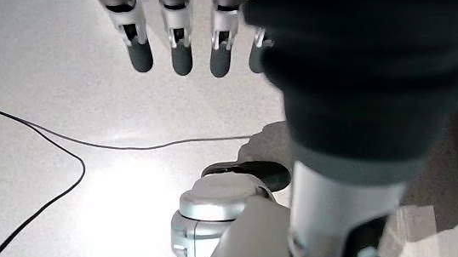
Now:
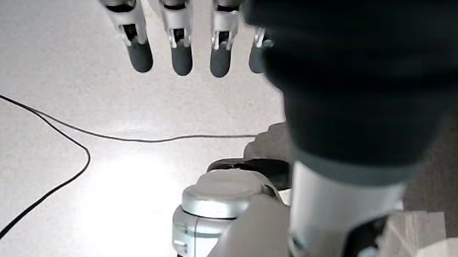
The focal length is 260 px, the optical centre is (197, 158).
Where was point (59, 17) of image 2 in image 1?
[48, 29]
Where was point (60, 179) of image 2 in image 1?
[56, 191]
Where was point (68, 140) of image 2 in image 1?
[62, 151]
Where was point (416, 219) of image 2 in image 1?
[407, 213]
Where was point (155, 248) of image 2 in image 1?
[153, 254]
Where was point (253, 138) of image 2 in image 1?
[246, 141]
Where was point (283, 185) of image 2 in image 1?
[277, 186]
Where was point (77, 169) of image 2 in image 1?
[73, 180]
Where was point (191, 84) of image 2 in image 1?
[183, 90]
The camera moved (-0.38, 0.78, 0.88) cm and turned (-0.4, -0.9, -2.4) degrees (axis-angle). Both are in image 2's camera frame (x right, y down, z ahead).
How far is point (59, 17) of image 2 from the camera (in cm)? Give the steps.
Match in image 1: (48, 29)
Lens distortion: too large to triangulate
Depth ≈ 70.5 cm
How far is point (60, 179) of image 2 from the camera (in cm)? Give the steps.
Match in image 1: (56, 191)
Lens distortion: small
Corrected for the turn = (56, 191) rotated by (0.4, 0.9, 2.4) degrees = (60, 183)
Parallax in y = 183 - 179 = 4 px, too small to triangulate
Depth ≈ 67.8 cm
